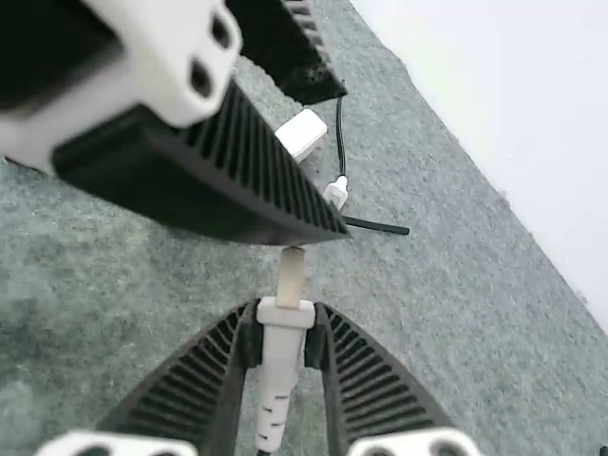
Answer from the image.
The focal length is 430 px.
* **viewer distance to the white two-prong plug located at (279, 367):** 106 mm
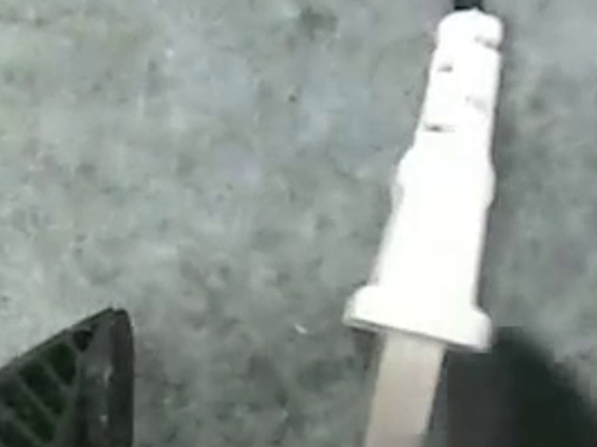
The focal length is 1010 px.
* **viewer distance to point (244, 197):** 124 mm
